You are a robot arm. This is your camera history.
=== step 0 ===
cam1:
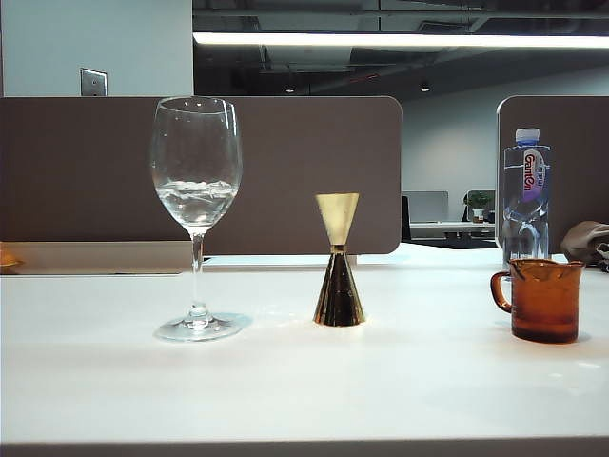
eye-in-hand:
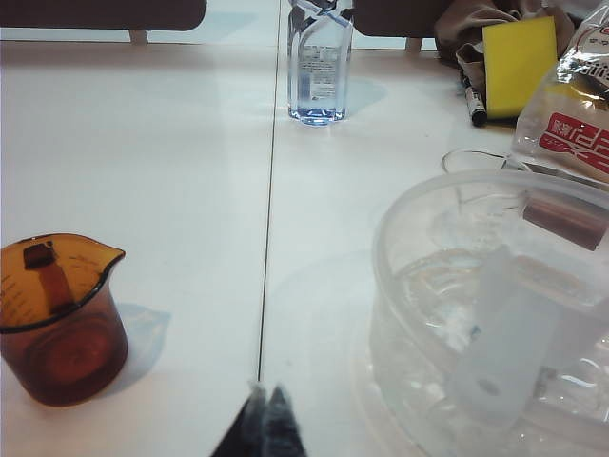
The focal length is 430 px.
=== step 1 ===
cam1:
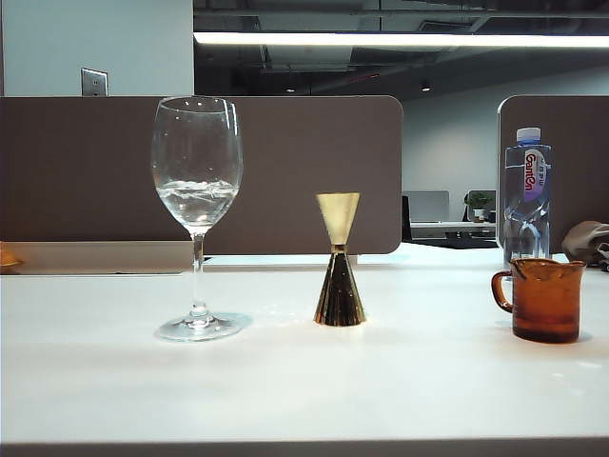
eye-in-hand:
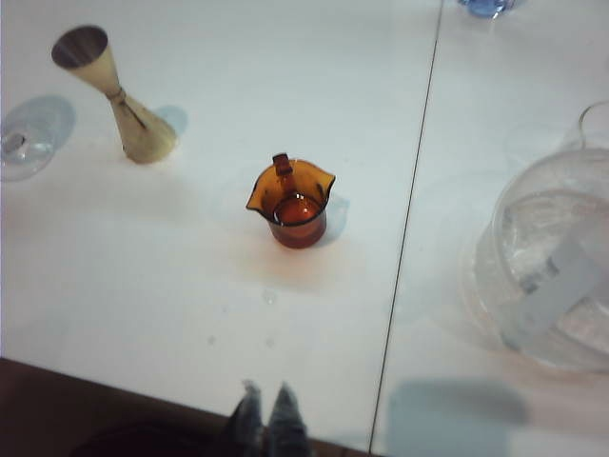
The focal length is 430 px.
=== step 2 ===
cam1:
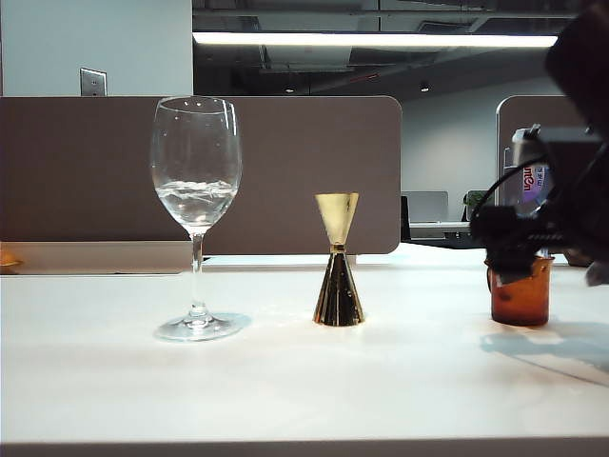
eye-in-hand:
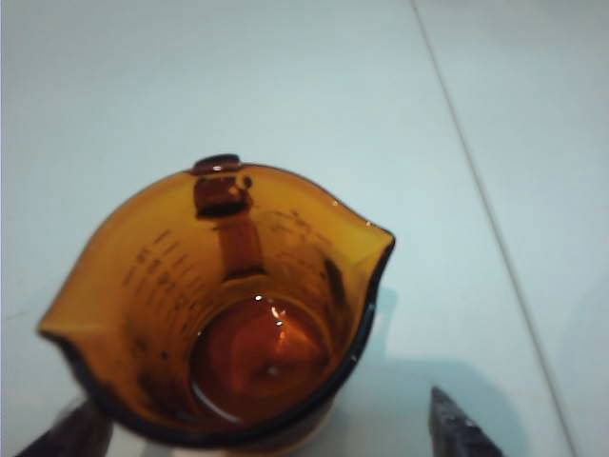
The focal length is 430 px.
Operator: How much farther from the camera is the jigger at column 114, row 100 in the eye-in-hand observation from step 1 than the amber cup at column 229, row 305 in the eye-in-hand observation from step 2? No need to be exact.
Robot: 22 centimeters
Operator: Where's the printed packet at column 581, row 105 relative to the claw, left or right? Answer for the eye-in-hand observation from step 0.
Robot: right
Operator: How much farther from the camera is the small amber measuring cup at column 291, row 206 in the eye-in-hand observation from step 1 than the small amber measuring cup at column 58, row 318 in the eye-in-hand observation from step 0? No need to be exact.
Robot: 22 centimeters
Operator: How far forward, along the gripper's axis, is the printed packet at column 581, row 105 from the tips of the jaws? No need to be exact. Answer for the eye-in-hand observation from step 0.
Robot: 27 centimeters
